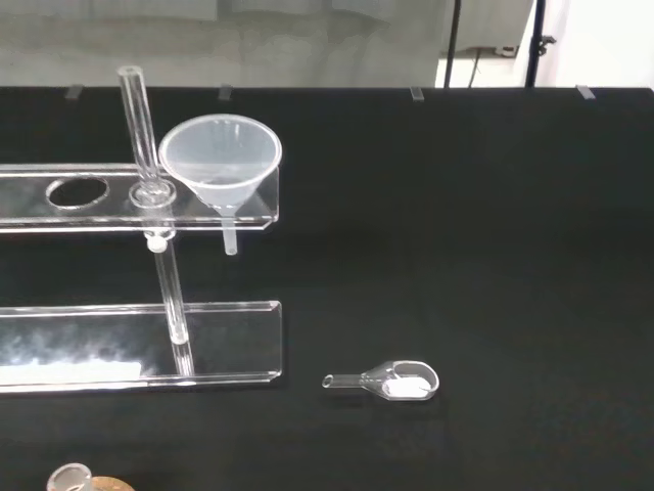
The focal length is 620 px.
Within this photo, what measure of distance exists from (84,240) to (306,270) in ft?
0.838

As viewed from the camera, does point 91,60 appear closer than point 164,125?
No

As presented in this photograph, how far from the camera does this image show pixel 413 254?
0.724 metres

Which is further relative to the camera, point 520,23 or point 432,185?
point 520,23

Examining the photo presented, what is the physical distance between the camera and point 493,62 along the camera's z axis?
263.5cm

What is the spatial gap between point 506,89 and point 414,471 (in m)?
0.722

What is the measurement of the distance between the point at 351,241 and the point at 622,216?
1.154 ft

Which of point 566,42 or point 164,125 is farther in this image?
point 566,42

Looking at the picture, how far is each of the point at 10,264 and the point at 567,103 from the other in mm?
837

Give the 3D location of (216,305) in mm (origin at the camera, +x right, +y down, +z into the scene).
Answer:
(-118, 61, 649)

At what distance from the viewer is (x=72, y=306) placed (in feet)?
2.101

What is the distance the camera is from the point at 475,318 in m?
0.653

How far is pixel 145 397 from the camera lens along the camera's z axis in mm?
563

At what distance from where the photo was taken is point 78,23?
1.260 metres

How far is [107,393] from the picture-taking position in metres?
0.564

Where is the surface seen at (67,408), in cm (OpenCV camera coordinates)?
(-22.9, 14.2, 55.1)

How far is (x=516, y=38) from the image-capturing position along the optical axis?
2542 millimetres

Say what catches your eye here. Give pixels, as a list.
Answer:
- tall clear post [138, 127]
